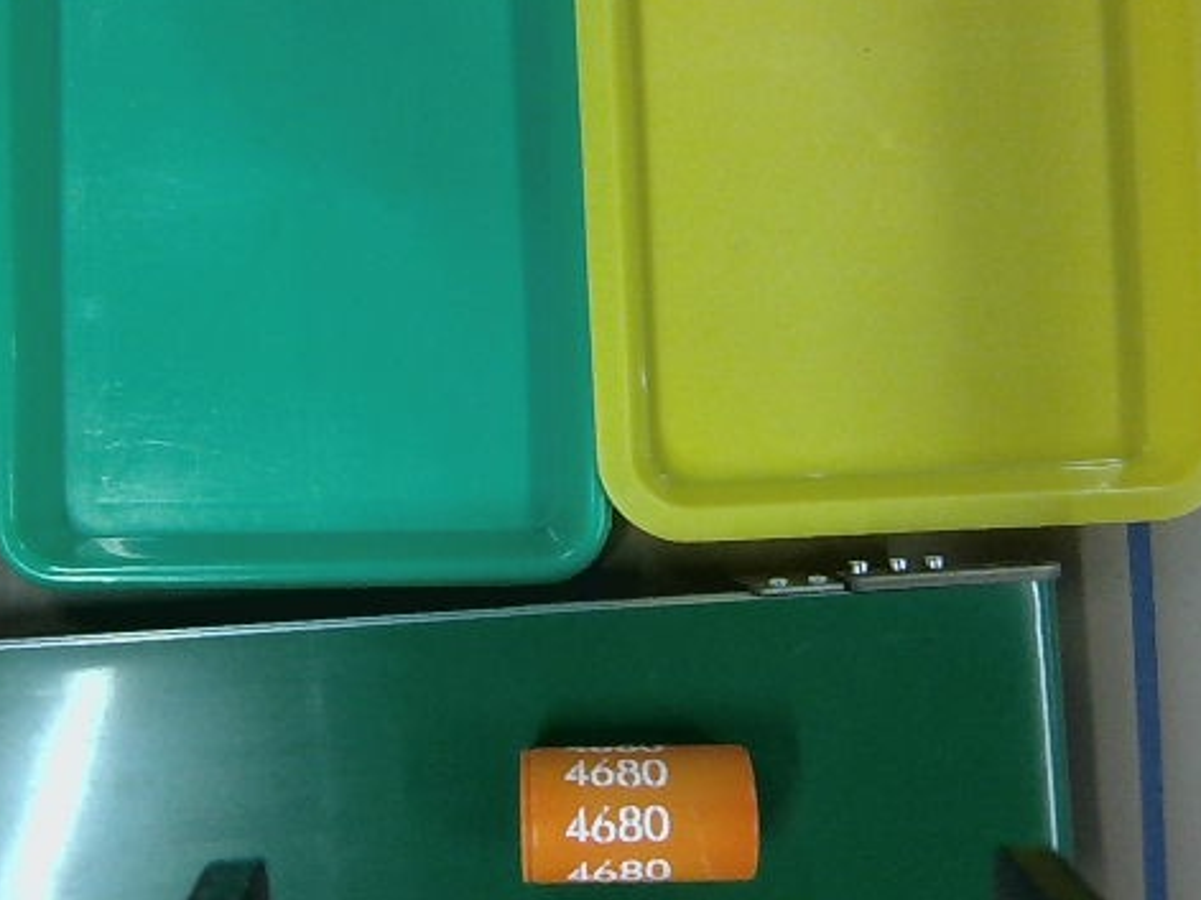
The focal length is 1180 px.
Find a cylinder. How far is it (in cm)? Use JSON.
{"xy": [608, 812], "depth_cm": 41.8}
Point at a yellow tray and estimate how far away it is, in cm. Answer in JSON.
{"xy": [906, 82], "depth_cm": 51.0}
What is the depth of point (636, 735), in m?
0.442
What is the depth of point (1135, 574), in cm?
51.4
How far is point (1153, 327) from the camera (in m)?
0.505
